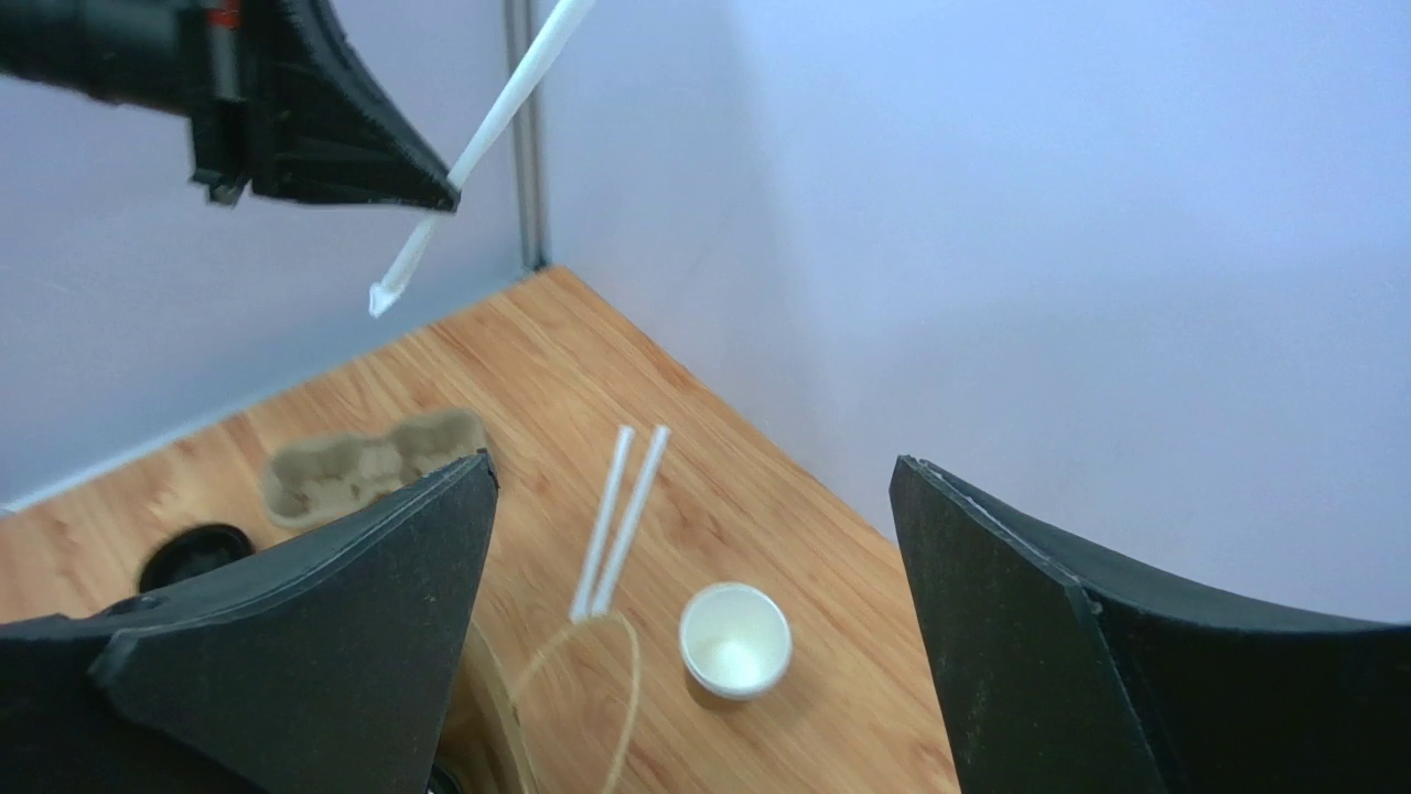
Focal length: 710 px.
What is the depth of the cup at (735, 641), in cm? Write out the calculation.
Real size ≈ 9.2 cm
Opposite edges: (735, 582), (735, 699)
Size in pixels = 699 - 582 = 117 px
Distance from the camera = focal length * real size / size in pixels = 710 * 9.2 / 117 = 55.8 cm
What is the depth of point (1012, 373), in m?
0.554
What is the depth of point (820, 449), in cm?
78.0
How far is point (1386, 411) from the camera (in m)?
0.391
